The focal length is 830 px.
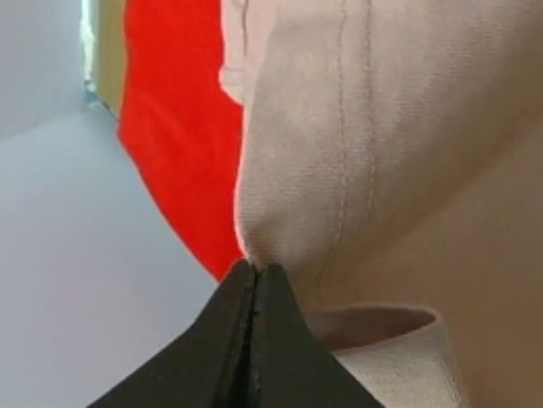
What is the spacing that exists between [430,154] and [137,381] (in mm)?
113

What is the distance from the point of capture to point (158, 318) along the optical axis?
1.980ft

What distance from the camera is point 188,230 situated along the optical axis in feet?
1.776

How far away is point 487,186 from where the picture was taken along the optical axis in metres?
0.215

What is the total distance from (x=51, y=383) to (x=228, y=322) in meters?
0.478

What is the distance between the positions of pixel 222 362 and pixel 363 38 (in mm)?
110

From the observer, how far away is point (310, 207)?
0.548ft

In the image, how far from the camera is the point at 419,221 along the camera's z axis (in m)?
0.198

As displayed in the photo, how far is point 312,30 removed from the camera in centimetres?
19.1

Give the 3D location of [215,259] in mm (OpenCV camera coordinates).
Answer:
(-35, 35, 529)

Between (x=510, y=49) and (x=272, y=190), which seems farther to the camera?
(x=510, y=49)

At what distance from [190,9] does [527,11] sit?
0.297 meters

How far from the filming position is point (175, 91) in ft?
1.693

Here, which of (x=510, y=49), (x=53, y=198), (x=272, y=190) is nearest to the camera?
(x=272, y=190)

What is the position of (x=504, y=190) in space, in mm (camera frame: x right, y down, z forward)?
(63, -4, 220)

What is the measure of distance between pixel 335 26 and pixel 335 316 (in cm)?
6.8

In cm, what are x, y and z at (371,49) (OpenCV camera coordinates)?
(2.3, -3.5, 18.5)

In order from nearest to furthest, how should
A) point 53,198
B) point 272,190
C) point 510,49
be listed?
point 272,190 < point 510,49 < point 53,198

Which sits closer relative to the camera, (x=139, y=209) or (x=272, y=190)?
(x=272, y=190)

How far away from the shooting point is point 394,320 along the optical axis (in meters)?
0.176

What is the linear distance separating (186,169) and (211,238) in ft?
0.156

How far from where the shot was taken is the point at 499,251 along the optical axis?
0.221m
